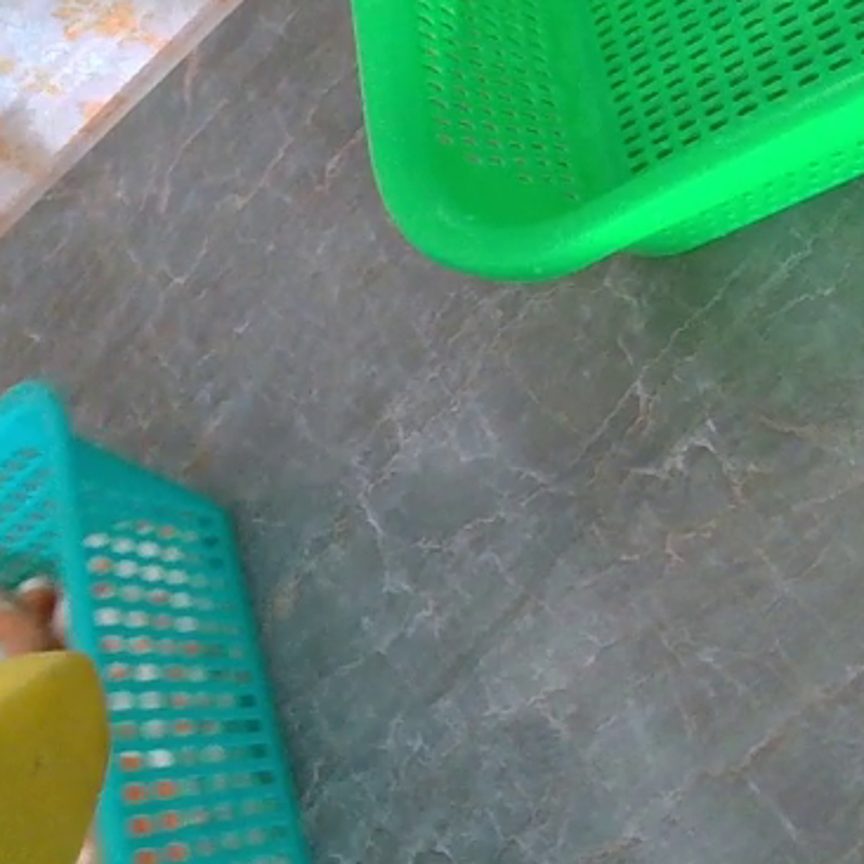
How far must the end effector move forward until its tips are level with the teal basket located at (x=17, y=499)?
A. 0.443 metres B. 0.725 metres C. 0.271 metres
C. 0.271 metres
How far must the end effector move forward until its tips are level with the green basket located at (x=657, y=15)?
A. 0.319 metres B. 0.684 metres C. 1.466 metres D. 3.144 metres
A. 0.319 metres
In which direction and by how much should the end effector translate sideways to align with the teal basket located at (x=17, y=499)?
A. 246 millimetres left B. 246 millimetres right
A. 246 millimetres left
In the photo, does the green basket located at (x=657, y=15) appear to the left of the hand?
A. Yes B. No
B. No
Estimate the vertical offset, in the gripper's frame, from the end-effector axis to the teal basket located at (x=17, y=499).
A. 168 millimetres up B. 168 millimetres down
B. 168 millimetres down
